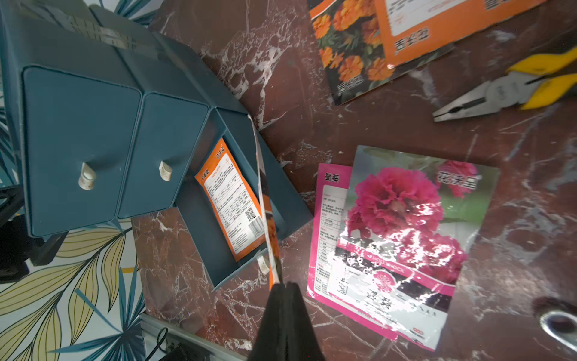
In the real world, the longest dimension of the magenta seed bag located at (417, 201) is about 18cm.
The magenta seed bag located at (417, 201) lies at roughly 20cm from the camera.
